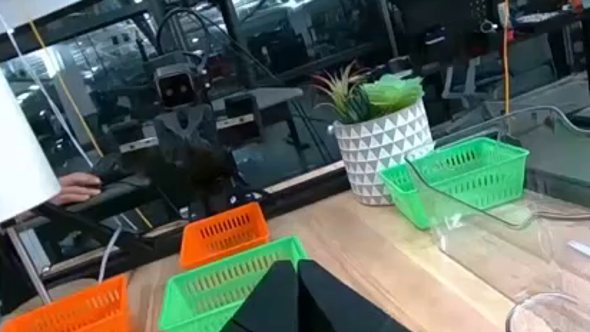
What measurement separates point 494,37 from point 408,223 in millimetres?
2313

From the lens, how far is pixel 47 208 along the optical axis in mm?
699

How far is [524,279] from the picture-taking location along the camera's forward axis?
415mm

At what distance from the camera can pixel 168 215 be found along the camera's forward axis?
112.3 cm

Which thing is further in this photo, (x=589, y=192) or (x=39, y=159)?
(x=39, y=159)

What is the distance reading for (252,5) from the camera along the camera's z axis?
3.876m

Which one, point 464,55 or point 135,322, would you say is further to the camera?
point 464,55

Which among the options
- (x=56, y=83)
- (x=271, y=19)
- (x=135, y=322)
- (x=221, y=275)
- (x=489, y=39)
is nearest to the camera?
(x=221, y=275)

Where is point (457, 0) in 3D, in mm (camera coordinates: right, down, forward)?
(822, -841, 2523)

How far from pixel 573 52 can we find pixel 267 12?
2405 mm

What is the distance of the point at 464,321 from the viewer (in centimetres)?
38.5

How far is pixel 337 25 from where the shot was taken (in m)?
3.959

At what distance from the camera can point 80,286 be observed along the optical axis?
25.79 inches

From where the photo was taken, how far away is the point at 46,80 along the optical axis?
315.0 centimetres

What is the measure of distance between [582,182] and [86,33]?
327.3 cm

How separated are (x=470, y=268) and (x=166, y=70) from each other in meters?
0.420

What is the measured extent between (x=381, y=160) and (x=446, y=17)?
2131 mm

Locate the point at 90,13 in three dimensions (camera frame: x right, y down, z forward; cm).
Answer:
(-138.6, -103.0, 311.2)

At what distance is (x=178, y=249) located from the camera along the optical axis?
2.469 ft

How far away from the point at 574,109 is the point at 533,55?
1.667 feet

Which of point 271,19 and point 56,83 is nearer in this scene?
point 56,83

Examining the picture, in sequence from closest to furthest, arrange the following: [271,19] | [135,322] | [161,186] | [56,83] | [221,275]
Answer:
[221,275], [135,322], [161,186], [56,83], [271,19]

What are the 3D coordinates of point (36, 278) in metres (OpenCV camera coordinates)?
(-0.354, 0.153, 0.597)
